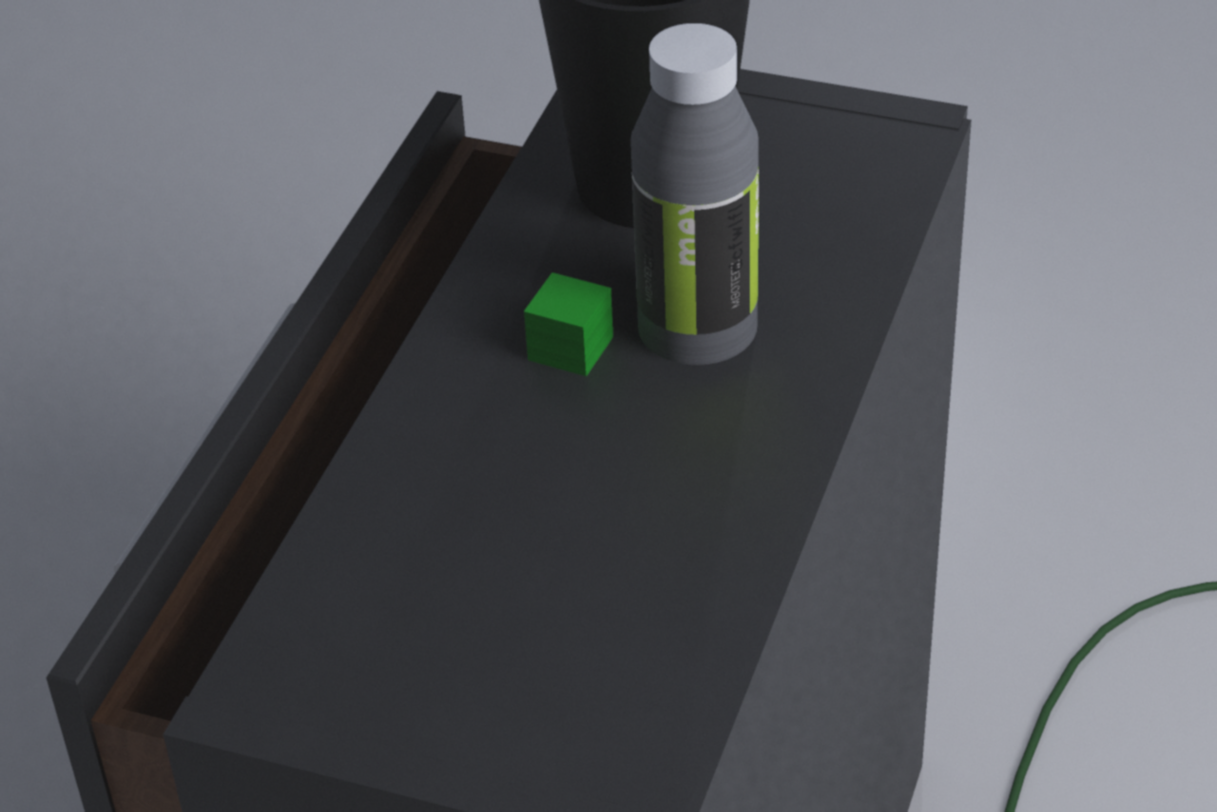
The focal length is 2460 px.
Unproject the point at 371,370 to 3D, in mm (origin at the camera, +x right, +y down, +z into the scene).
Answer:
(-98, -15, 1023)

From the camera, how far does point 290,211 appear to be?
168.3cm

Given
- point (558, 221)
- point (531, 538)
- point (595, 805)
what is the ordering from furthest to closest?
point (558, 221)
point (531, 538)
point (595, 805)

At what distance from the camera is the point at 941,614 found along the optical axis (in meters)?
1.388

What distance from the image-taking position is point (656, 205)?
0.873 metres

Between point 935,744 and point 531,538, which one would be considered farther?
point 935,744

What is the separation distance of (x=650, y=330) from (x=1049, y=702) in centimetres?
50.5

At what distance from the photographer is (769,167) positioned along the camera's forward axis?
1.005 m

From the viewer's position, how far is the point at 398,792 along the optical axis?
0.773 m

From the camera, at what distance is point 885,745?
115.1 cm

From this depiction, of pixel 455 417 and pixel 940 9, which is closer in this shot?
pixel 455 417

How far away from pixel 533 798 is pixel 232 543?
20.4 cm

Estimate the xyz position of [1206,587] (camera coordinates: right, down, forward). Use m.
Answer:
(0.337, 0.102, 1.389)

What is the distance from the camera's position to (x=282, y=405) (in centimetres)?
96.1

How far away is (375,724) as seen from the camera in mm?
795

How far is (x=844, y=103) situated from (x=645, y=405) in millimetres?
203

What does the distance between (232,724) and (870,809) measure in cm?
43.2
